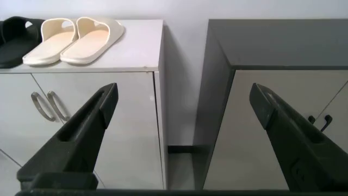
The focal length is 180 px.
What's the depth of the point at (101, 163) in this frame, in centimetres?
The depth is 60.9 cm.
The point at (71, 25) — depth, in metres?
Roughly 0.494 m.
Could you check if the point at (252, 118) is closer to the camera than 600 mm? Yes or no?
Yes.
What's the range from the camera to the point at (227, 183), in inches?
Roughly 28.9 in.
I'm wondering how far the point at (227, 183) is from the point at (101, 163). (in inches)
roughly 19.9 in
